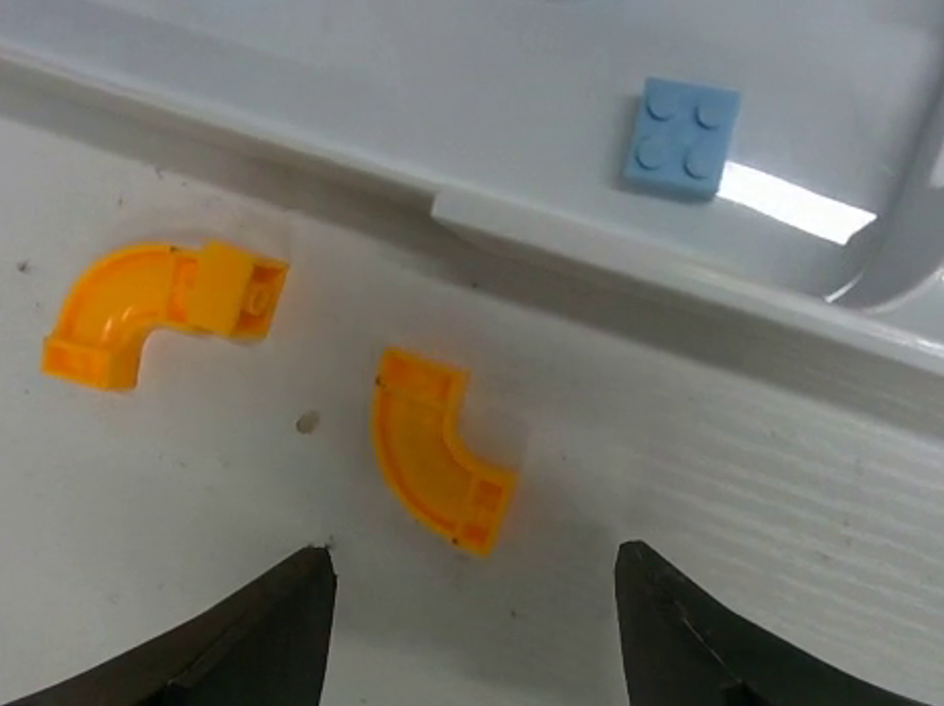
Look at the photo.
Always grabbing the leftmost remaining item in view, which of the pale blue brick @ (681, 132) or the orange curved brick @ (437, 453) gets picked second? the pale blue brick
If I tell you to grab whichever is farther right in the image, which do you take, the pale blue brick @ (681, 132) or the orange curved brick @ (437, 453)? the pale blue brick
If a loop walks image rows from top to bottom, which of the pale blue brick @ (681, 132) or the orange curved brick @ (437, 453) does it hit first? the pale blue brick
